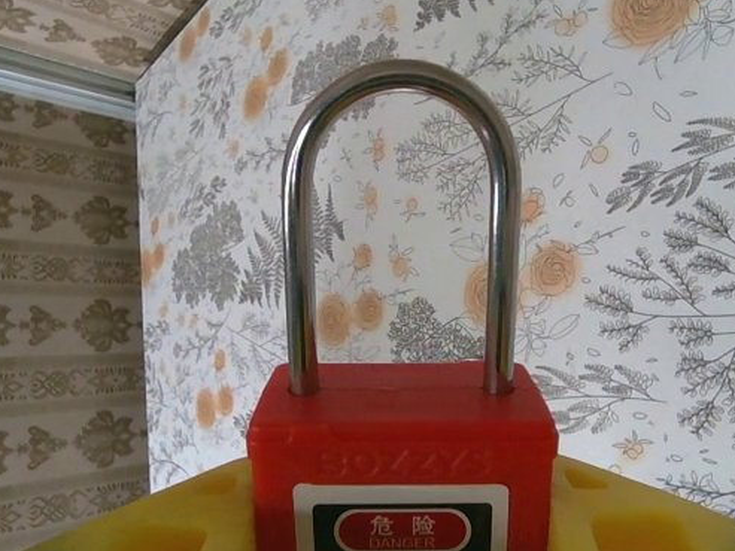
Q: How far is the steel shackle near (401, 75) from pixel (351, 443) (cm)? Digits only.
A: 4.5
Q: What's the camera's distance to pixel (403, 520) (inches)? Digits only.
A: 3.0
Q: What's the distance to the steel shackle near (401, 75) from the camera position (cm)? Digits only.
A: 6.8
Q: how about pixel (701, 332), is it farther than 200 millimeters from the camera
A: yes
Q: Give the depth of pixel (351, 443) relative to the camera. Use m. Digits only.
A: 0.073
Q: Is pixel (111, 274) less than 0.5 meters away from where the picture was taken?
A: no
